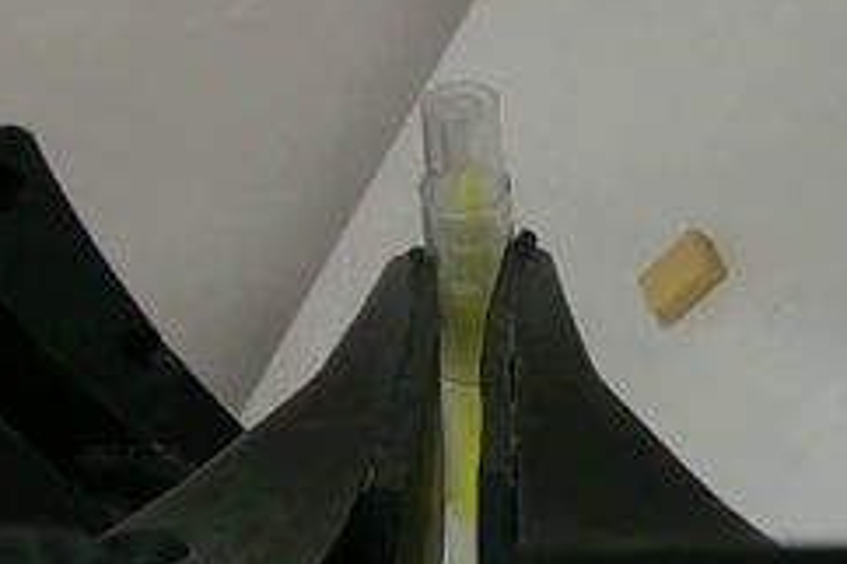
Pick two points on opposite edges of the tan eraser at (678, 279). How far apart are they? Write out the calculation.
Physical size ≈ 3.5 cm
Edge pixels: (651, 307), (713, 245)
Apparent size = √((713 - 651)² + (307 - 245)²) = 88 px
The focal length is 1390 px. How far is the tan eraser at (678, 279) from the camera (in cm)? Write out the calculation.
Depth = focal length · physical size / apparent size = 1390 · 3.5 / 88 = 55.3 cm
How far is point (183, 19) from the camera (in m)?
0.755
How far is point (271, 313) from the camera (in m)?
0.816
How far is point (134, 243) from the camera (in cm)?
76.9
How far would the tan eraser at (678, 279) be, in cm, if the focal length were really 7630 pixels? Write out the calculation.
Depth = focal length · physical size / apparent size = 7630 · 3.5 / 88 = 303.5 cm
